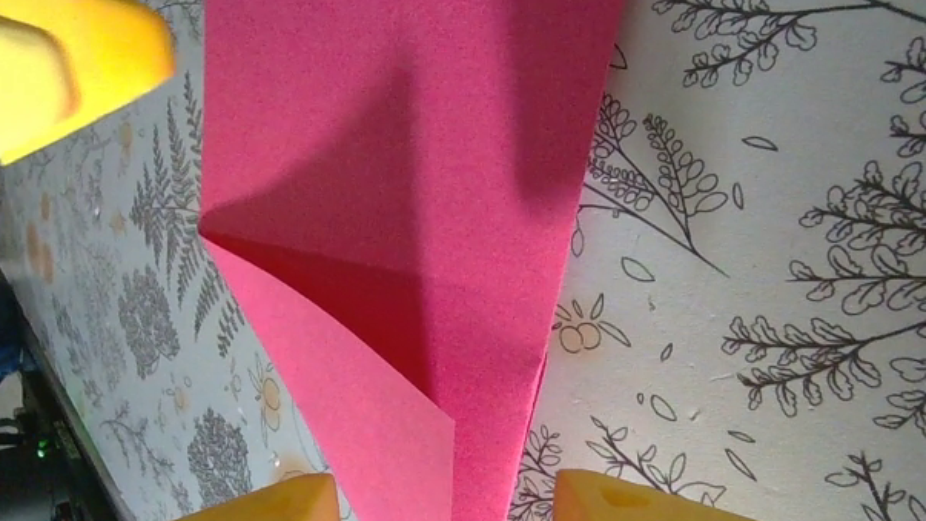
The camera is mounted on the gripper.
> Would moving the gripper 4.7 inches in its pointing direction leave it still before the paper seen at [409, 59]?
No.
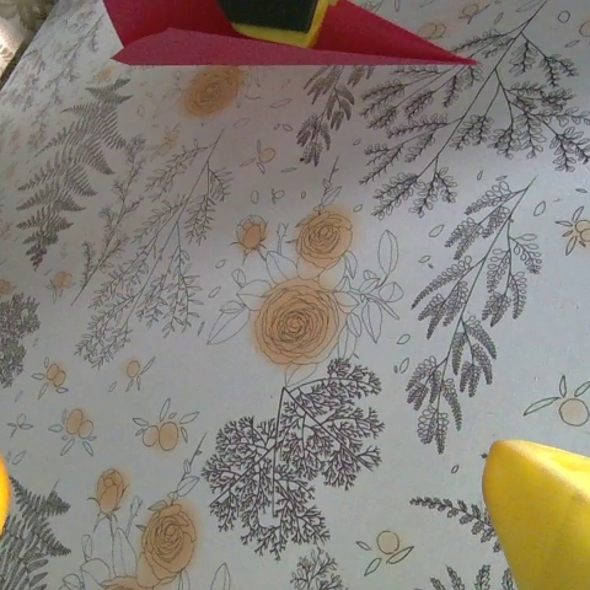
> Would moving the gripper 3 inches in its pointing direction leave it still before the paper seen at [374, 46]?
Yes.
